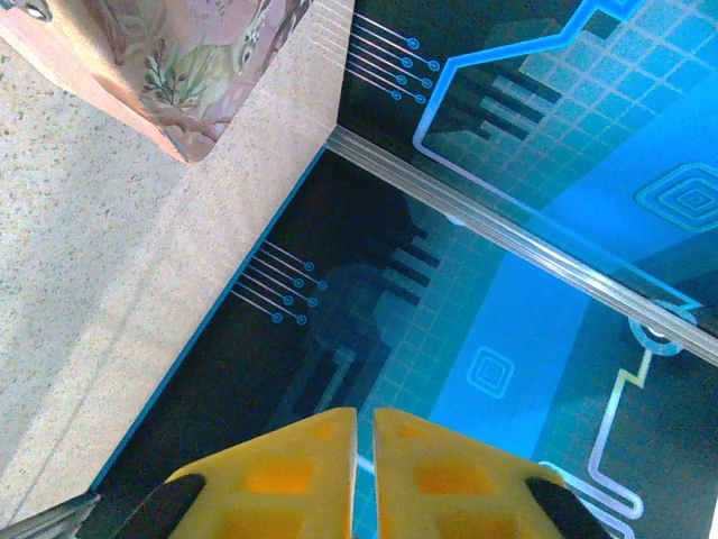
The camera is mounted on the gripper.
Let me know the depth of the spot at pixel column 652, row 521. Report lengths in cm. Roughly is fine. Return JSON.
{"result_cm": 76}
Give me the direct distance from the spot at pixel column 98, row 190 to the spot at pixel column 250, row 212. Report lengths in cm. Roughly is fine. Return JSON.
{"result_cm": 34}
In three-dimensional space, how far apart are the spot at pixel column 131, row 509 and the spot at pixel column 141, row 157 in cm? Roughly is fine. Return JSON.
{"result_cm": 59}
